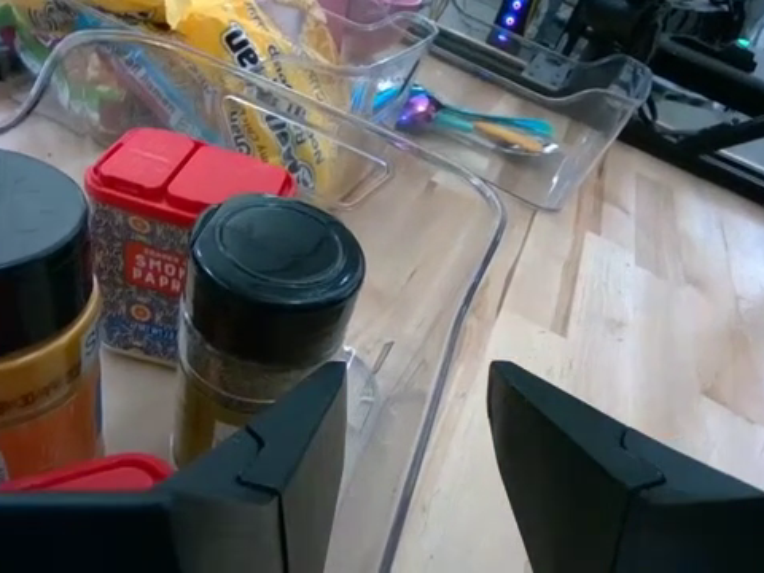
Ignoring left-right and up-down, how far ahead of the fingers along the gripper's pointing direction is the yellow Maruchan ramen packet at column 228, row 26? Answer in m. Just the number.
0.194
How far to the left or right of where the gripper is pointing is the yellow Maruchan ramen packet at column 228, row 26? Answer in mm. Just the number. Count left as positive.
86
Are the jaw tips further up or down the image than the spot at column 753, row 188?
down
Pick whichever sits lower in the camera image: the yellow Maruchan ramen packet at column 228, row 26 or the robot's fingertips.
the robot's fingertips
